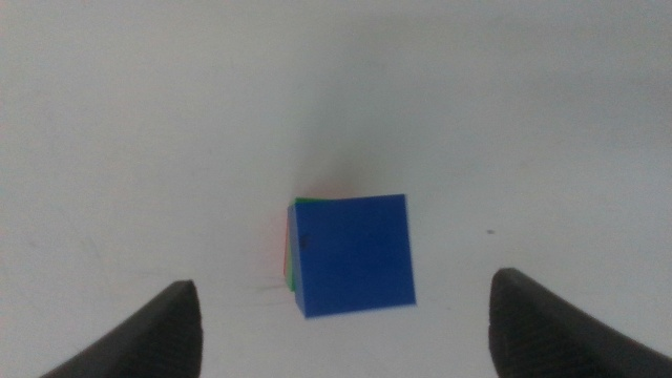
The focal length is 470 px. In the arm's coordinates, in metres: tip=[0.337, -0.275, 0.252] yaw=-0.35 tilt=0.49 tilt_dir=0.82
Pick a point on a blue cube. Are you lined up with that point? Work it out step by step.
Blue cube: pixel (354, 255)
Where the gripper would land: (303, 277)
Gap right in the picture ≈ 0.023 m
Gap up in the picture ≈ 0.009 m
Picture right, in the arm's axes = (cos(yaw), sin(yaw)) = (cos(-0.35), sin(-0.35)) = (0.939, -0.343)
Picture up, in the arm's axes = (-sin(yaw), cos(yaw)) = (0.343, 0.939)
Move = gap right × picture right + gap up × picture up = 0.023 × (0.939, -0.343) + 0.009 × (0.343, 0.939) = (0.025, 0.001) m
Goal = tip + move = (0.337, -0.275) + (0.025, 0.001) = (0.362, -0.274) m
Length of the move = √(0.025² + 0.001²) = 0.025 m
Lined up (within 0.02 m)? 0.025 ≥ 0.02, so no
